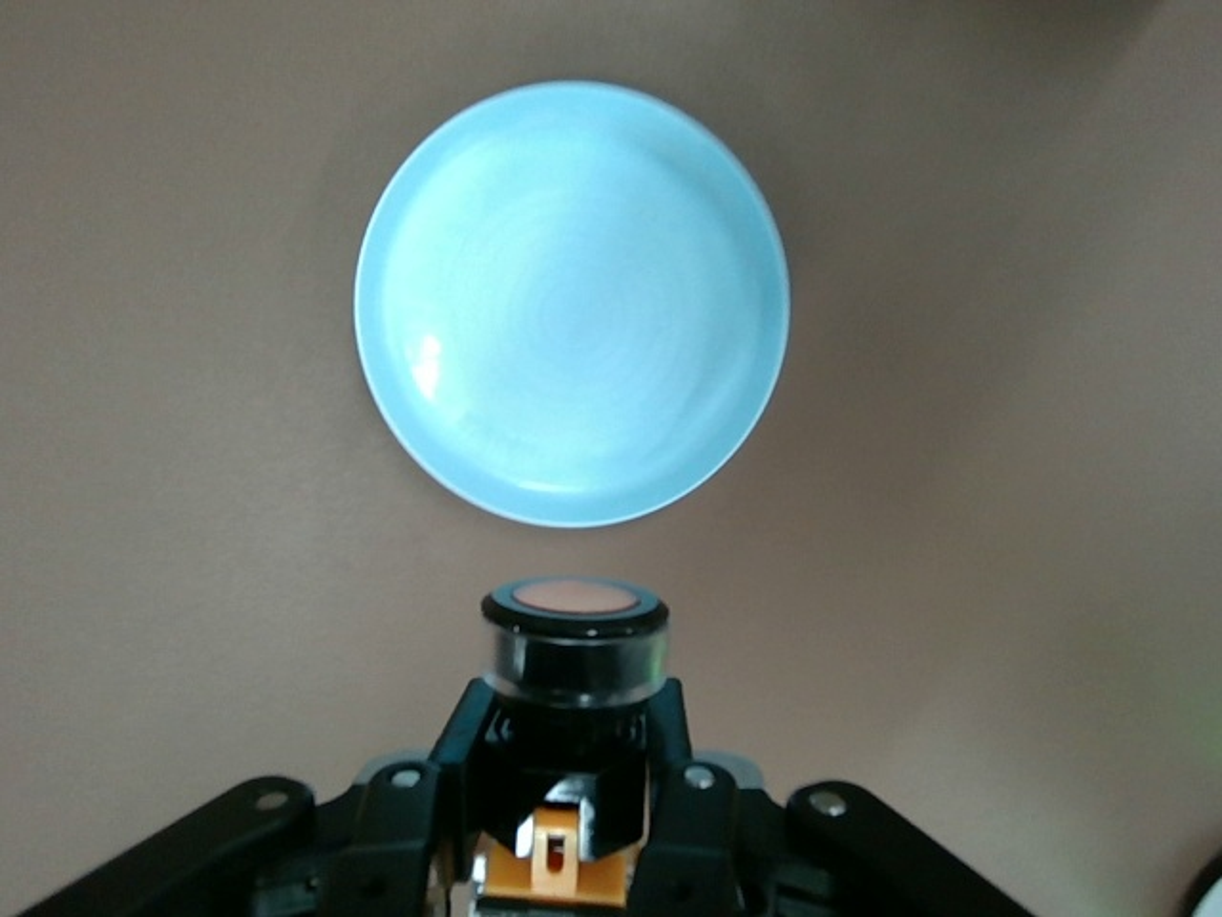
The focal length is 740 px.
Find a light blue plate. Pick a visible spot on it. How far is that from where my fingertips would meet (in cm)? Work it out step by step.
Where the fingertips would meet: at (570, 746), depth ≈ 16.4 cm
Light blue plate: at (575, 285), depth ≈ 32.4 cm
Ahead = object depth - fingertip depth = 32.4 - 16.4 = 16.0 cm
Right of the fingertips ≈ -0.8 cm
Down from the fingertips ≈ -14.1 cm
Total distance = √(ahead² + right² + down²) = √(16.0² + (-0.8)² + (-14.1)²) = 21.3 cm
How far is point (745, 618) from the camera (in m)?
0.381
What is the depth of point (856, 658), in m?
0.396
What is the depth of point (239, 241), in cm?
30.5
